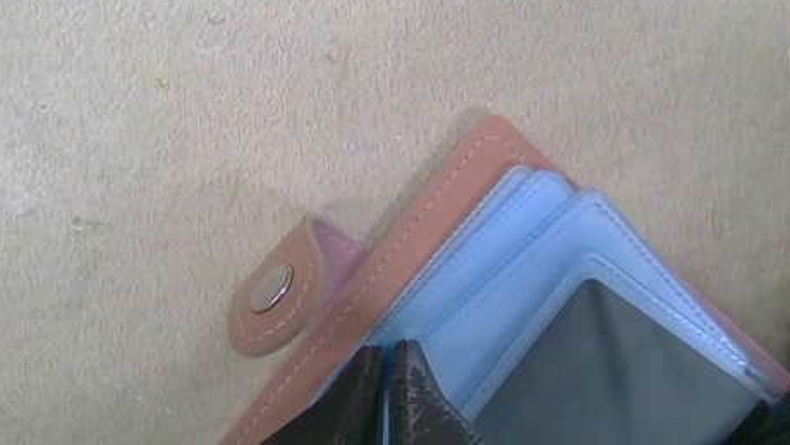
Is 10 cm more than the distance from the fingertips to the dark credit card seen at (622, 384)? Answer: Yes
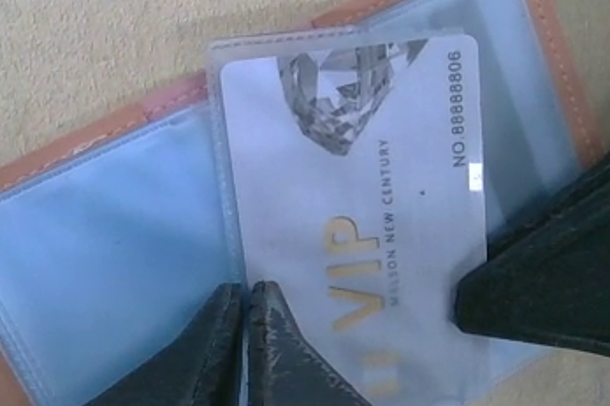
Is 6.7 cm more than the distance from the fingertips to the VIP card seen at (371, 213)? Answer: Yes
